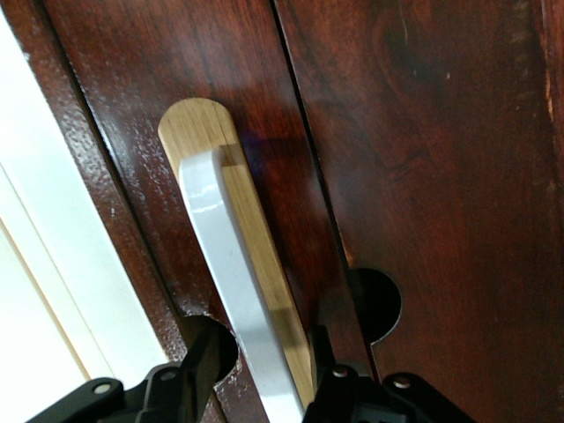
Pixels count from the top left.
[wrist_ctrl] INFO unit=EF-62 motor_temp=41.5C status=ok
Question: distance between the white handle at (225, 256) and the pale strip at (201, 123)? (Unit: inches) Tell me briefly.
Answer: Around 2.1 inches, point to point.

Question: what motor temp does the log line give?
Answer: 41.5C

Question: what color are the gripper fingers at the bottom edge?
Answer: Black

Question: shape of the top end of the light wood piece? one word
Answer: Rounded

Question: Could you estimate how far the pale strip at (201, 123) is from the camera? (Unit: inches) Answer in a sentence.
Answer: It's 5.3 inches away.

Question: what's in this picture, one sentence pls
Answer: A white handle on a pale wood backing sits against glossy dark reddish-brown wood panels, with black gripper fingers at the bottom and a bright white area on the left.

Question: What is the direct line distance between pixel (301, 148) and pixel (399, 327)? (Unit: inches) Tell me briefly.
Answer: About 3.9 inches.

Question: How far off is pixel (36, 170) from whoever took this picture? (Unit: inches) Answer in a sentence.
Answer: It's 5.5 inches away.

